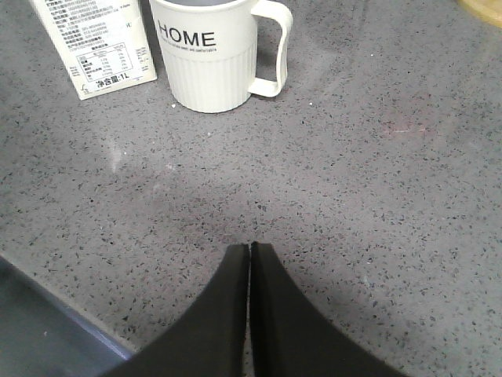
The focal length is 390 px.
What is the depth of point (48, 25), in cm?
28.0
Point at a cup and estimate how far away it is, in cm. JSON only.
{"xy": [208, 42], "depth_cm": 27.6}
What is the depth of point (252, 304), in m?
0.10
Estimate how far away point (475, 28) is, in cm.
41.6
